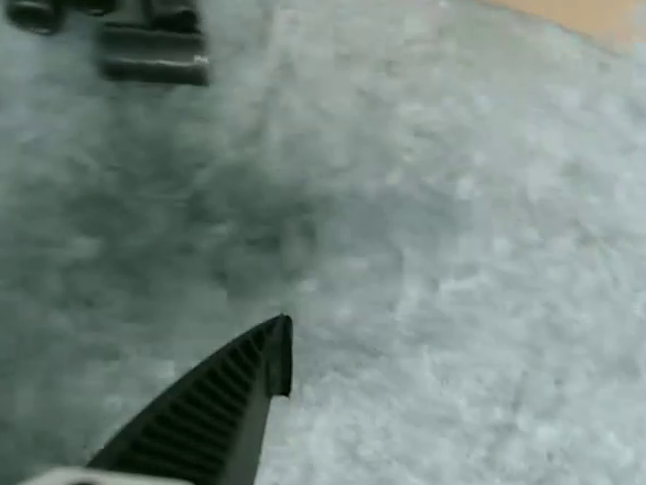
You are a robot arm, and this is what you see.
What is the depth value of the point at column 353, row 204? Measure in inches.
6.9 in
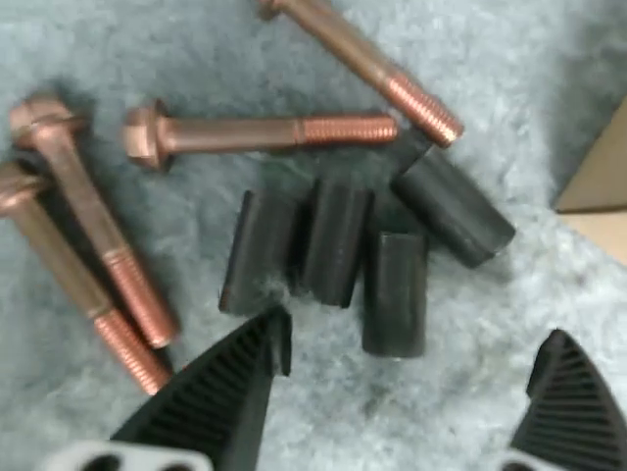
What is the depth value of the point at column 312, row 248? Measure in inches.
4.7 in
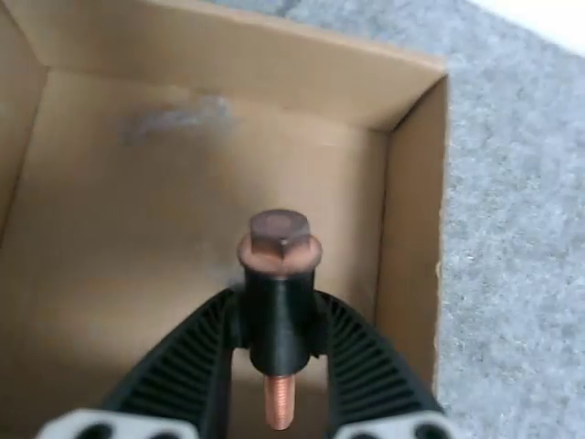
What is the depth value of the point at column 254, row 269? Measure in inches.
4.1 in
